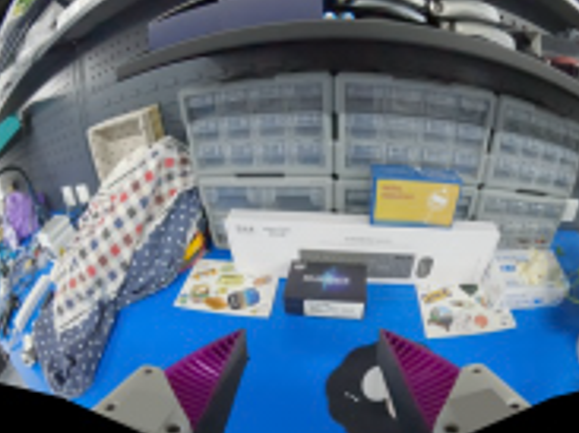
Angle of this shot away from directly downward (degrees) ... 58 deg
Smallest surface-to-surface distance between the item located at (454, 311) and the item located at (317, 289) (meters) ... 0.117 m
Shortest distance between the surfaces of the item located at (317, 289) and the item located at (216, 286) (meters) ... 0.038 m
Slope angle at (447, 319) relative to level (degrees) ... 1 deg
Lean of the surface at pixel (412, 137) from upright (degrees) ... 2 deg
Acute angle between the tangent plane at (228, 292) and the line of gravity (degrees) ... 89 deg
